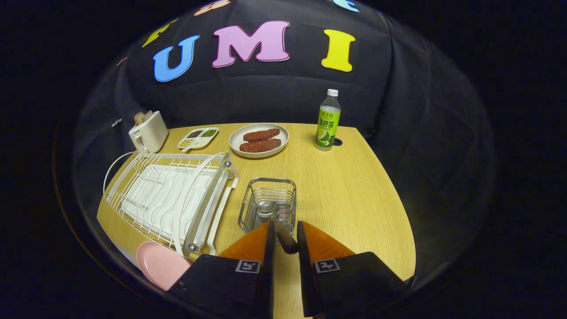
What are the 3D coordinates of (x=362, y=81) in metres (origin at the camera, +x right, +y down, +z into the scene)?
(0.375, -0.475, 0.531)

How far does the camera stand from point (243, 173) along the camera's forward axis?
35.5 centimetres

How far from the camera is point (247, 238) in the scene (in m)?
0.105

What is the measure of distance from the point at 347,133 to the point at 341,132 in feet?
0.091

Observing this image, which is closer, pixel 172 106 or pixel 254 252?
pixel 254 252

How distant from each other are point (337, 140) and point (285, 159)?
0.708ft

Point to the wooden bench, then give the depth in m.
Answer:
(354, 195), 0.305 m

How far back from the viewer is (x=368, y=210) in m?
0.269

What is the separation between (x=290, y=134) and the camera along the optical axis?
1.704ft

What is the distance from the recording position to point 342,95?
1.927ft

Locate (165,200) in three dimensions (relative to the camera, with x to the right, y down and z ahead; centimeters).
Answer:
(-29.4, 9.8, 24.9)

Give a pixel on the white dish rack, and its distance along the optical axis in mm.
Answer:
[172,195], 265 mm

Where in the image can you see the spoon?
(277, 221)

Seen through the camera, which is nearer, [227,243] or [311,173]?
[227,243]

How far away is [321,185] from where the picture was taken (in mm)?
331

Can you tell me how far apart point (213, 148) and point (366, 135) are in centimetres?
85.9

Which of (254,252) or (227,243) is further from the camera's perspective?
(227,243)

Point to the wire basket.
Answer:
(273, 180)

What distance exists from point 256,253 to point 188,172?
13.78 inches

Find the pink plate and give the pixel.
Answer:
(157, 263)

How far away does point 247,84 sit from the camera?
0.520 meters

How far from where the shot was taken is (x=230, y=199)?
0.290m
